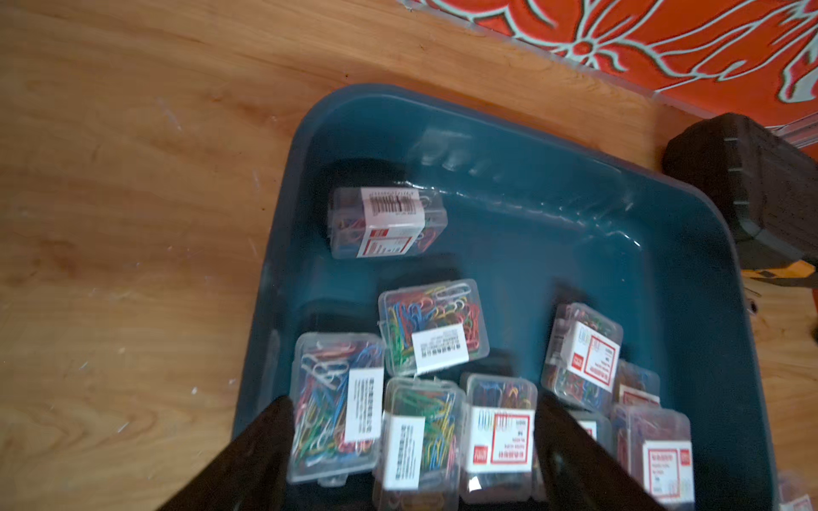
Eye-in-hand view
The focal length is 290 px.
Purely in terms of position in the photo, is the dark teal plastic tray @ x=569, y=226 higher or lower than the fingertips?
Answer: The dark teal plastic tray @ x=569, y=226 is higher in the photo.
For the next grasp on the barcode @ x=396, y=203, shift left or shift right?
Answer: For the barcode @ x=396, y=203, it's left.
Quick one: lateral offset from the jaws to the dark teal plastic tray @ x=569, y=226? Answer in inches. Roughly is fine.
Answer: 6 in to the right, approximately.
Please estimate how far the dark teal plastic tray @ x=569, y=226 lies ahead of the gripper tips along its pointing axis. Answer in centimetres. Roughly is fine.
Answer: I'd say 19 cm.
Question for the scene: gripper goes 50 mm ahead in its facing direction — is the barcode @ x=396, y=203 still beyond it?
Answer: Yes
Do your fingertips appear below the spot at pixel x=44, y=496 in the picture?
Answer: No.
